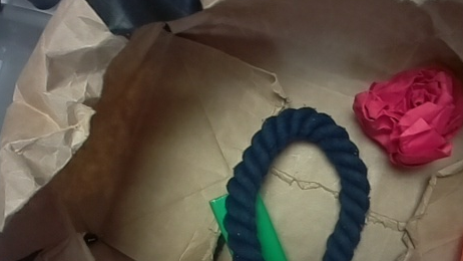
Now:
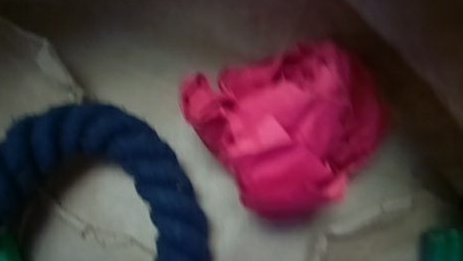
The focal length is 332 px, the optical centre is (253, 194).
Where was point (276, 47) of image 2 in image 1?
[400, 65]
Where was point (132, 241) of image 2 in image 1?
[319, 185]
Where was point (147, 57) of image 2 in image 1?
[318, 75]
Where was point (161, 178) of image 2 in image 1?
[345, 148]
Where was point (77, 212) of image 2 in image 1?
[285, 170]
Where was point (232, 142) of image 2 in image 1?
[401, 130]
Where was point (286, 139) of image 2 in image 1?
[428, 127]
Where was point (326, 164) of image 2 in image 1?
[444, 137]
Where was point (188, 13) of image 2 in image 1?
[345, 47]
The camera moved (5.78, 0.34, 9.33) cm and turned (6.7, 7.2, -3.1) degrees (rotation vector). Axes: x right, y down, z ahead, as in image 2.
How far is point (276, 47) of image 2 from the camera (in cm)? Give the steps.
Match in image 1: (400, 65)
Lens distortion: small
Corrected for the turn = (400, 65) rotated by (-6.7, -7.2, 3.1) degrees = (353, 119)
Shift in x = 353 − 276 = 77 px
Pixels from centre = 353 − 253 = 100 px
Depth = (focal length × move right − pixels from centre × move ahead) / shift = (332 × 5.78 − 100 × 9.33) / 77 = (1918.96 − 933) / 77 = 985.96 / 77 = 12.8 cm
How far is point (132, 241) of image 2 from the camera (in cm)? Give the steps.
Match in image 1: (319, 185)
Lens distortion: small
Corrected for the turn = (319, 185) rotated by (-6.7, -7.2, 3.1) degrees = (276, 226)
Shift in x = 276 − 132 = 144 px
Pixels from centre = 276 − 253 = 23 px
Depth = (focal length × move right − pixels from centre × move ahead) / shift = (332 × 5.78 − 23 × 9.33) / 144 = (1918.96 − 214.59) / 144 = 1704.37 / 144 = 11.8 cm
